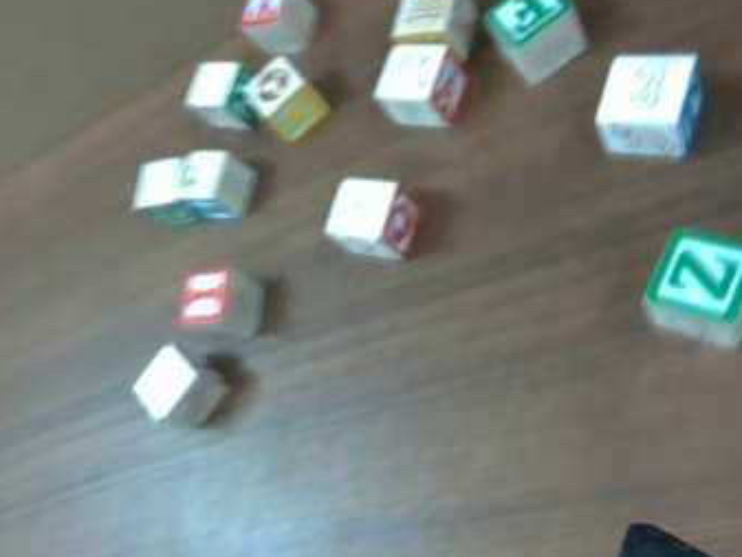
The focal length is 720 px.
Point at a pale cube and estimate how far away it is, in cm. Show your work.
Location: (373, 221)
Edges: (331, 211), (418, 224)
Size in pixels = √((418 - 331)² + (224 - 211)²) = 88 px
Real size ≈ 4.3 cm
Distance from the camera = focal length × real size / size in pixels = 720 × 4.3 / 88 = 35.2 cm
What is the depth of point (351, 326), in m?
0.358
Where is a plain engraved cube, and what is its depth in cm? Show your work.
Location: (652, 100)
Edges: (599, 105), (703, 105)
Size in pixels = 703 - 599 = 104 px
Real size ≈ 4.1 cm
Distance from the camera = focal length × real size / size in pixels = 720 × 4.1 / 104 = 28.4 cm
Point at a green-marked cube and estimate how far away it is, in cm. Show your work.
Location: (705, 289)
Edges: (691, 335), (722, 236)
Size in pixels = √((722 - 691)² + (335 - 236)²) = 104 px
Real size ≈ 3.7 cm
Distance from the camera = focal length × real size / size in pixels = 720 × 3.7 / 104 = 25.6 cm
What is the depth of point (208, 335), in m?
0.410
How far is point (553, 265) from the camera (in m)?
0.310
